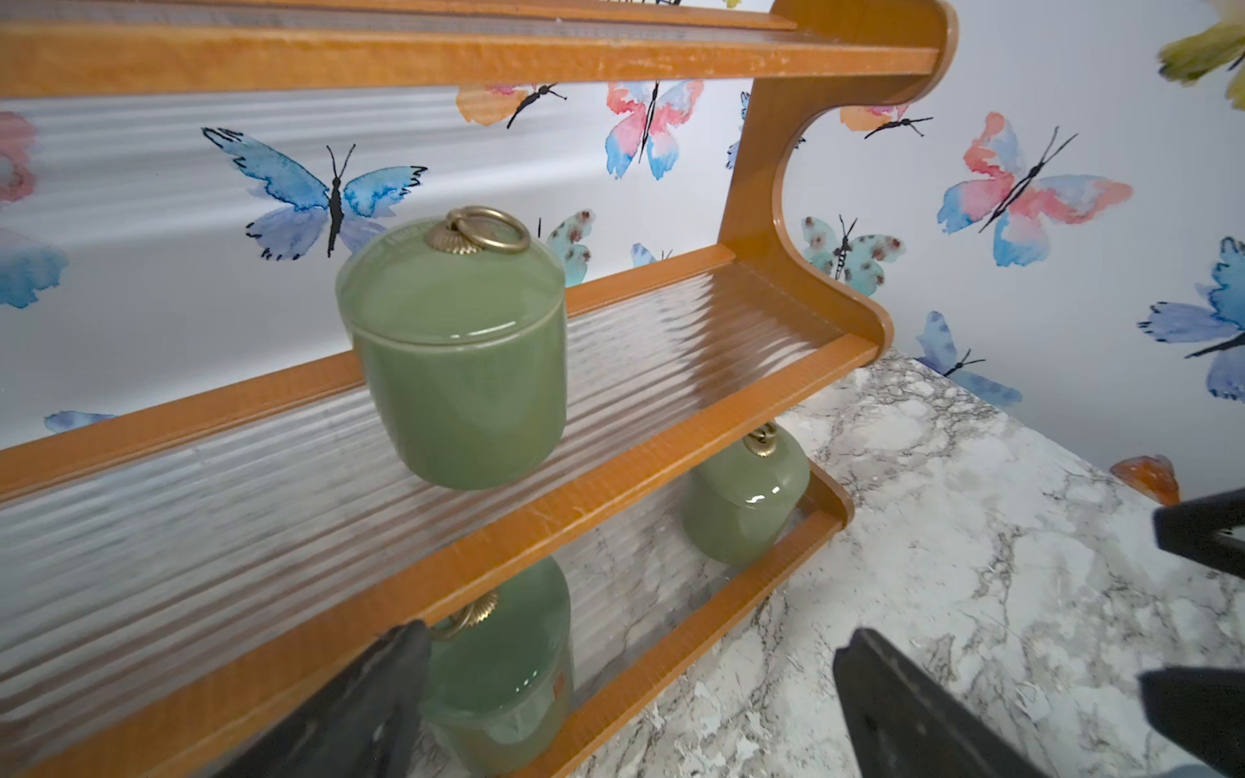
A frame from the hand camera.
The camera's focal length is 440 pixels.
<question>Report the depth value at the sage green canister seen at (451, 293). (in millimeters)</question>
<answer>137 millimeters</answer>
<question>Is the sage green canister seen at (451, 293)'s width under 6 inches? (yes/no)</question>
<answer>Yes</answer>
